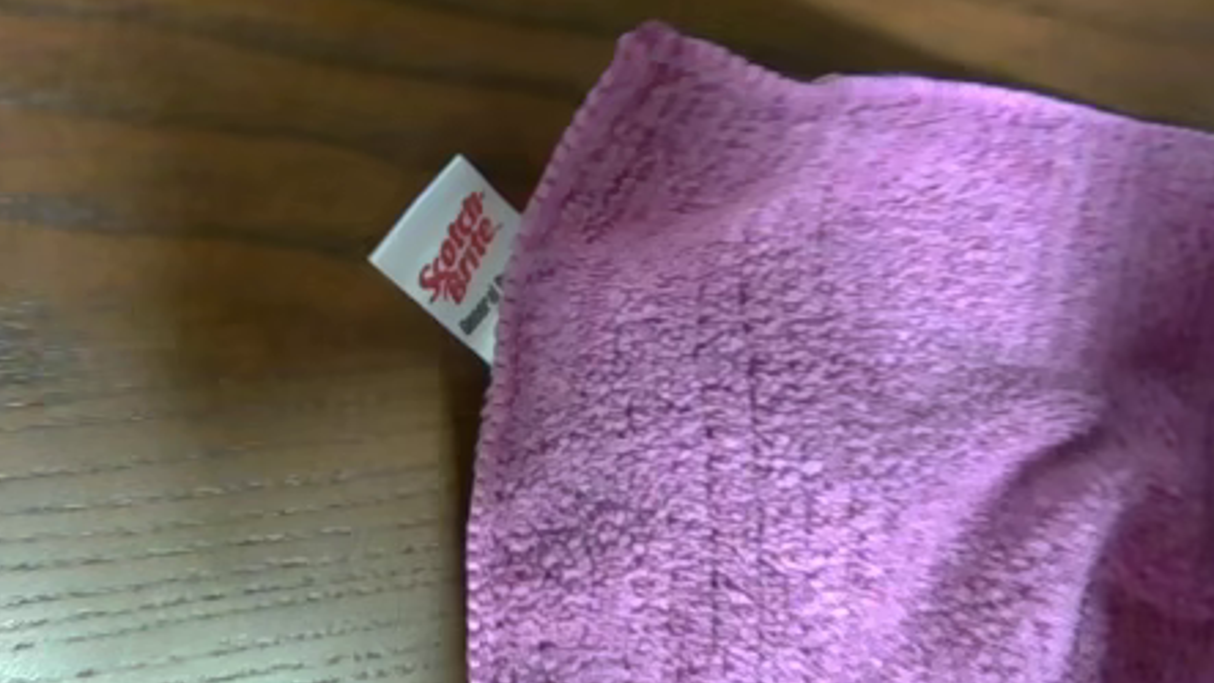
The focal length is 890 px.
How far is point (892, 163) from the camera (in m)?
0.145
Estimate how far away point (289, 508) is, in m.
0.131
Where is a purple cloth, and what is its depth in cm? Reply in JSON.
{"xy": [963, 492], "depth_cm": 15.6}
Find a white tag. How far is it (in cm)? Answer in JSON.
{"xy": [439, 256], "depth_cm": 13.2}
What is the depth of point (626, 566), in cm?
14.1
